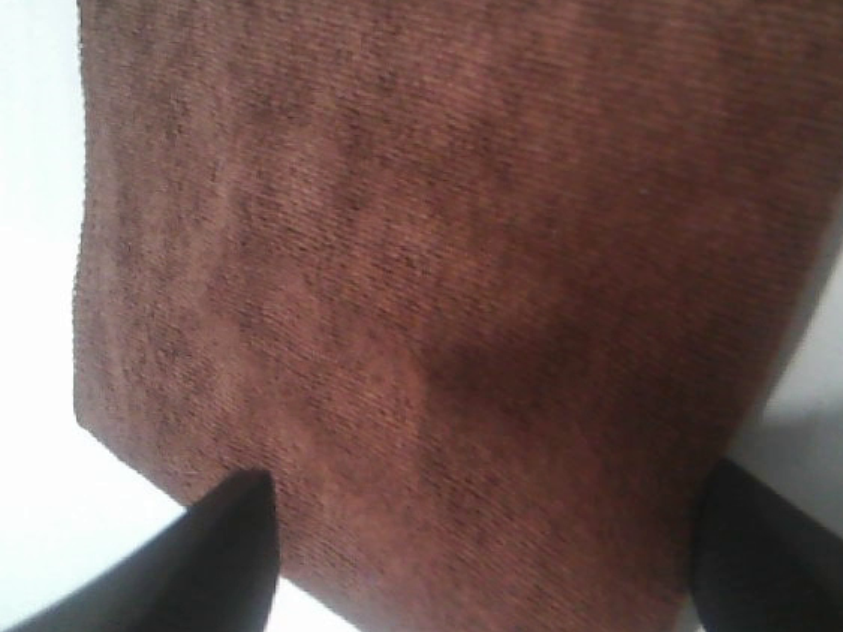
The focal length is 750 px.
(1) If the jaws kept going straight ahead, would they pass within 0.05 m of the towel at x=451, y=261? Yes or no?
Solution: Yes.
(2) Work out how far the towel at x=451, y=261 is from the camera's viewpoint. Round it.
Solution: 0.13 m.
